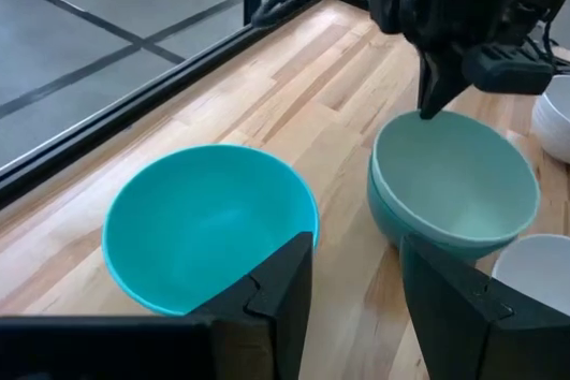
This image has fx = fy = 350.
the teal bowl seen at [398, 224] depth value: 29.1 cm
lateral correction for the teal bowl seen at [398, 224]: right
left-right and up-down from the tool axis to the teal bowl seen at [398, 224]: 4.6 cm to the right, 7.2 cm down
